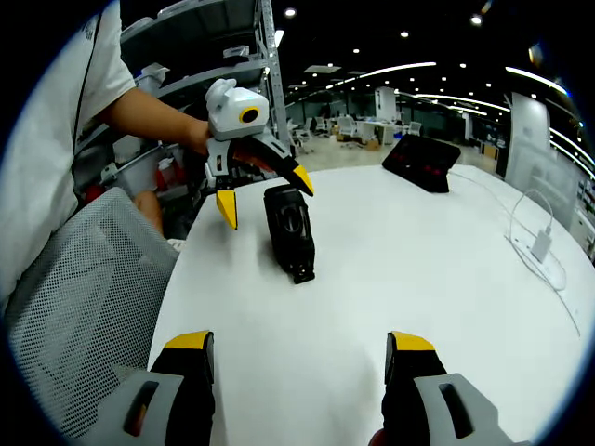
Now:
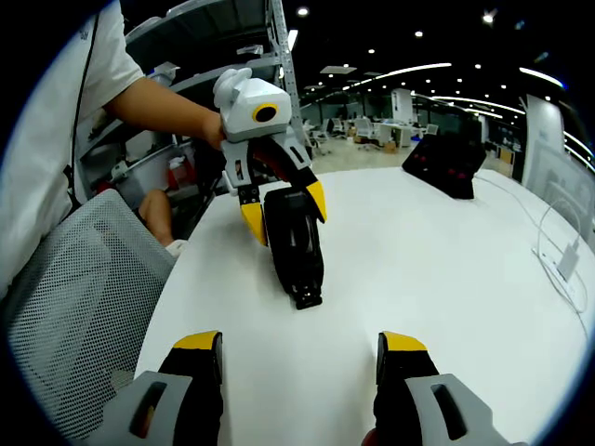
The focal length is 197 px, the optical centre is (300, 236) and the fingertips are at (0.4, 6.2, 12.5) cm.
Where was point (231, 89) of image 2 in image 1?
[221, 95]
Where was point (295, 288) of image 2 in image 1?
[292, 266]
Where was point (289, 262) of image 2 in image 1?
[287, 245]
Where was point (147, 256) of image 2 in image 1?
[152, 251]
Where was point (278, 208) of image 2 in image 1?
[277, 202]
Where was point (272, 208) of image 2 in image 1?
[272, 202]
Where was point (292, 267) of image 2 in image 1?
[289, 249]
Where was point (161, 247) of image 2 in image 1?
[165, 241]
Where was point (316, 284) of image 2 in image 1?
[309, 263]
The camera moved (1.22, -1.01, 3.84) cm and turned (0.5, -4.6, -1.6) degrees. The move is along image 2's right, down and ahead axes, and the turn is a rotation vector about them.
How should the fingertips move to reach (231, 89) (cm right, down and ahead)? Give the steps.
In image 1: (221, 95)
Lens distortion: too large to triangulate
Depth by eye ≈ 15.2 cm
Right of the camera ≈ -7.2 cm
Down from the camera ≈ -15.2 cm
From the fingertips = (right, down, depth) − fingertips = (-7.2, -15.2, 15.2) − (0.4, 6.2, 12.5) = (-7.6, -21.4, 2.7) cm
Would the fingertips close on that exact spot? no
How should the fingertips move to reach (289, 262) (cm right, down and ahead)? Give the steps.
In image 1: (287, 245)
Lens distortion: small
With the camera's turn undone = (287, 245) rotated by (-0.5, 4.6, 1.6) degrees = (303, 247)
Disparity in y = 247 − 262 = -15 px
Pixels from centre = 247 − 236 = 11 px
Depth = (focal length × move down − pixels from centre × move ahead) / disparity = (197 × (-1.01) − 11 × 3.84) / (-15) = (-198.97 − 42.24) / (-15) = -241.21 / (-15) = 16.1 cm
Right of the camera = (x − centre x) × depth / focal length = (289 − 300) × 16.1 / 197 = -0.9 cm
Down from the camera = (y − centre y) × depth / focal length = (262 − 236) × 16.1 / 197 = 2.1 cm
From the fingertips = (right, down, depth) − fingertips = (-0.9, 2.1, 16.1) − (0.4, 6.2, 12.5) = (-1.3, -4.1, 3.6) cm
Would the fingertips close on that exact spot? no
